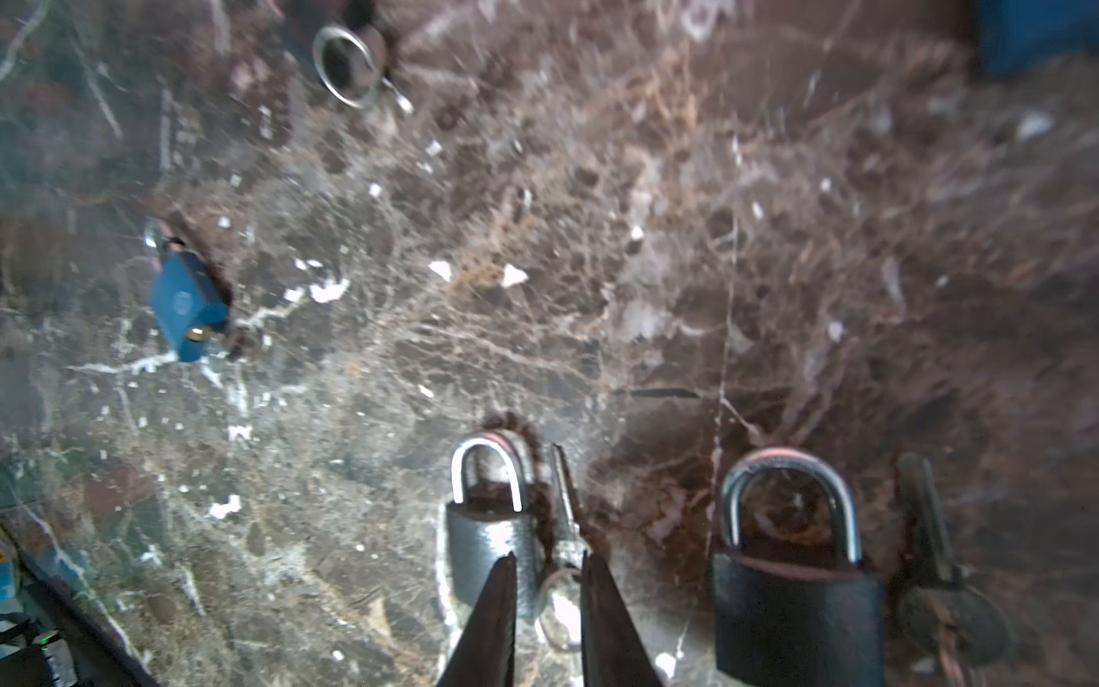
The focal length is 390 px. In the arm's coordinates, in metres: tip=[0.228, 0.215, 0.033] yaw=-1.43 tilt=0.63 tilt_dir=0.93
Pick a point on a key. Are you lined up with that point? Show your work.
Key: at (565, 522)
Where the gripper would land, going straight down: (576, 534)
Gap right in the image ≈ -0.004 m
Gap up in the image ≈ 0.003 m
Image right, in the arm's axes = (cos(yaw), sin(yaw)) = (cos(-1.43), sin(-1.43)) = (0.140, -0.990)
Image up, in the arm's axes = (-sin(yaw), cos(yaw)) = (0.990, 0.140)
Move = gap right × image right + gap up × image up = -0.004 × (0.140, -0.990) + 0.003 × (0.990, 0.140) = (0.002, 0.004) m
Goal = tip + move = (0.228, 0.215) + (0.002, 0.004) = (0.230, 0.219) m
Length of the move = √(0.002² + 0.004²) = 0.004 m
Lined up (within 0.02 m)? 0.004 < 0.02, so yes
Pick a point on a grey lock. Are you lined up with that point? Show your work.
Grey lock: at (490, 542)
Where the gripper would land, going straight down: (576, 534)
Gap right in the image ≈ -0.021 m
Gap up in the image ≈ -0.001 m
Image right, in the arm's axes = (cos(yaw), sin(yaw)) = (cos(-1.43), sin(-1.43)) = (0.140, -0.990)
Image up, in the arm's axes = (-sin(yaw), cos(yaw)) = (0.990, 0.140)
Move = gap right × image right + gap up × image up = -0.021 × (0.140, -0.990) + (-0.001) × (0.990, 0.140) = (-0.004, 0.021) m
Goal = tip + move = (0.228, 0.215) + (-0.004, 0.021) = (0.224, 0.236) m
Length of the move = √((-0.004)² + 0.021²) = 0.021 m
Lined up (within 0.02 m)? 0.021 ≥ 0.02, so no
